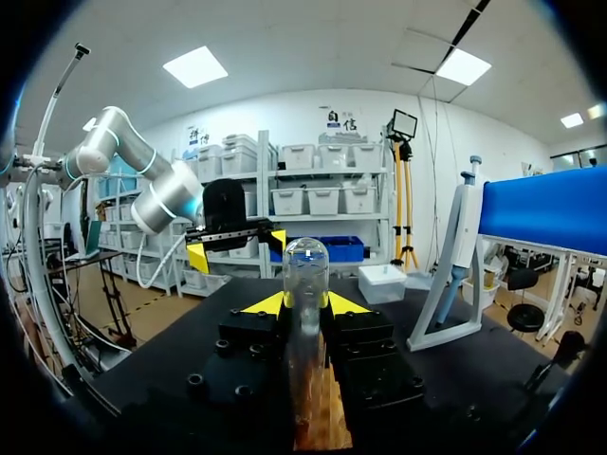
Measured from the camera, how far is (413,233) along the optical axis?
2.214 meters

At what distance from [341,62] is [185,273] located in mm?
3035

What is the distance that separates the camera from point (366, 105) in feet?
7.247

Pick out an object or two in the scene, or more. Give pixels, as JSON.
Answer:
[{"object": "test tube", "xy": [305, 284]}]

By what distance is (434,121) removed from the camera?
2.135 m

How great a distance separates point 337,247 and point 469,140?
104.24 inches

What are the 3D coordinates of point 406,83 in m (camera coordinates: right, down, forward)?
(1.279, -1.789, 1.901)

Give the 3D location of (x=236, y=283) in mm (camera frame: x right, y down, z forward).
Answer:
(-244, 213, 635)

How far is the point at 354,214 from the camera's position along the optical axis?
67.43 inches

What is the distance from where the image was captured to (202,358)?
243 mm

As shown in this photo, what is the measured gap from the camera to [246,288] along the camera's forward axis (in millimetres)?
593

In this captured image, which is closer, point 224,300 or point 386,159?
point 224,300

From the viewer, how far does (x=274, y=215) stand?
1.879 meters

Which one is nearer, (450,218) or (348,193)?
(450,218)

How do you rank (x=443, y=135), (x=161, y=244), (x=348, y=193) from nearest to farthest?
(x=348, y=193) < (x=161, y=244) < (x=443, y=135)

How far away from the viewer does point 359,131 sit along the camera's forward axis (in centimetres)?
223.4

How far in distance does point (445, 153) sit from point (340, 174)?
5.368 ft

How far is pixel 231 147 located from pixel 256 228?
6.097 ft
